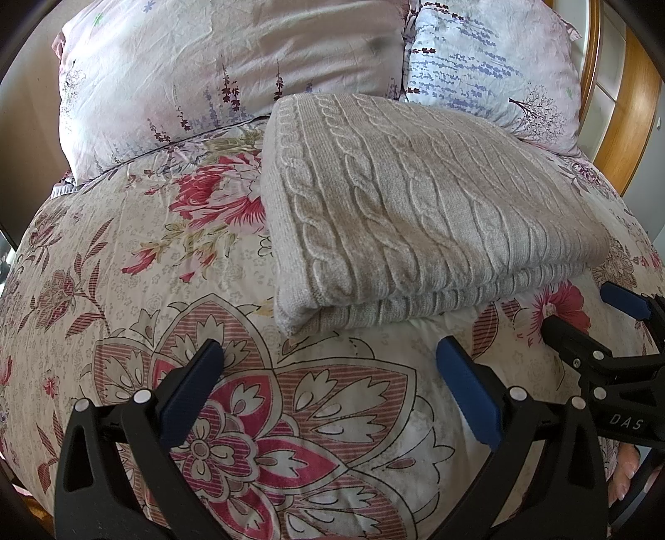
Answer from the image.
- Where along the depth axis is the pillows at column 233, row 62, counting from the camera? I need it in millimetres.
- Approximately 193 millimetres.
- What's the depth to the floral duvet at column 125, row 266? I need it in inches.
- Approximately 5.8 inches.
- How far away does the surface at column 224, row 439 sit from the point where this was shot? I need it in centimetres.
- Maybe 8.7 centimetres.
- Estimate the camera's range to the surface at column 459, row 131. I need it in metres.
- Approximately 0.148 metres.
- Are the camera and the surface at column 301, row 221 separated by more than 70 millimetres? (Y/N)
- Y
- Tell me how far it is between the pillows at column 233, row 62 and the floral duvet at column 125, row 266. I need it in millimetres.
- Estimated: 234 millimetres.
